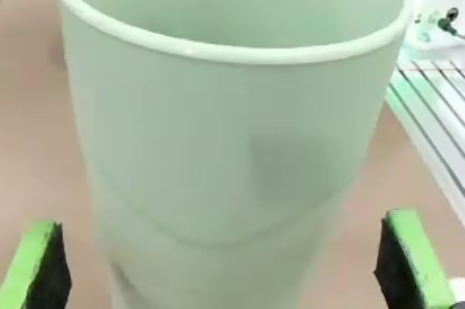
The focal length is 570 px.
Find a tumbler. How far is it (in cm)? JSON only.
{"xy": [233, 156], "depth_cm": 11.3}
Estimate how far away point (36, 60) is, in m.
0.402
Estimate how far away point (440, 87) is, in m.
0.685
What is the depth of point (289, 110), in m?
0.109
